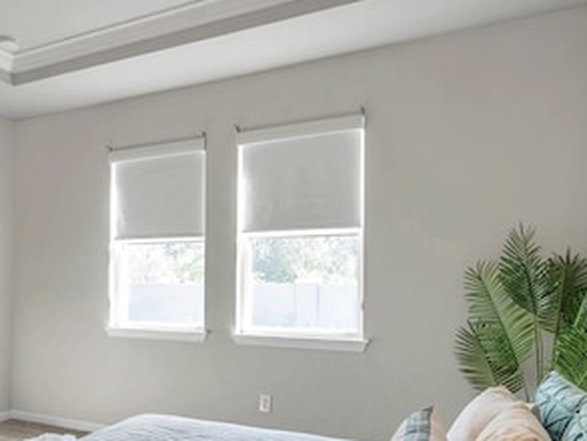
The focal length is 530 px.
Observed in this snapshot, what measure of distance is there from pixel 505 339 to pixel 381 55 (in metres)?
1.88

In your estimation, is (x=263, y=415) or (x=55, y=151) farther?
(x=55, y=151)

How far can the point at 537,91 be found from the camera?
3340 millimetres

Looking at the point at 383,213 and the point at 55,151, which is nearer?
the point at 383,213

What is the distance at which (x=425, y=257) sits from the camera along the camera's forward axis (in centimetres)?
342

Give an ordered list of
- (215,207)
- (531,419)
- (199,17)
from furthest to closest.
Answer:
1. (215,207)
2. (199,17)
3. (531,419)

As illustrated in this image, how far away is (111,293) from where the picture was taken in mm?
4090

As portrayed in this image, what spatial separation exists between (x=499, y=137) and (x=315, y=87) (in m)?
1.17

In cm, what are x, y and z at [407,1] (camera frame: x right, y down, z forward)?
(55, -112, 308)

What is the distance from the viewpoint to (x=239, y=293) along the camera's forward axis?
3.76 meters

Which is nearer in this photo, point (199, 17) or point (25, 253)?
point (199, 17)

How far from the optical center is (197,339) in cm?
377

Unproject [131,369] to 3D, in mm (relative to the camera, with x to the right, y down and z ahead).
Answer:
(-1294, 1185, 3915)

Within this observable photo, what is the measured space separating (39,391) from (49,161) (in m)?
2.03

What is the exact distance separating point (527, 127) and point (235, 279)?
197 centimetres

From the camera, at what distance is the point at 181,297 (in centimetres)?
398

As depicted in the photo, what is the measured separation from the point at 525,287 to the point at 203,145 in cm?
228

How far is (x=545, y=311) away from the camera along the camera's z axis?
2.92m

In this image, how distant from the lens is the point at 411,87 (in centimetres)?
355

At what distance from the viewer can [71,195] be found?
4281 mm

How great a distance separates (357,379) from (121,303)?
1987 mm

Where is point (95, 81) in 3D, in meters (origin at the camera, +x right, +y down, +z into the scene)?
(-1.47, -1.01, 3.78)

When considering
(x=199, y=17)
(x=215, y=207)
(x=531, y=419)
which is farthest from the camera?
(x=215, y=207)
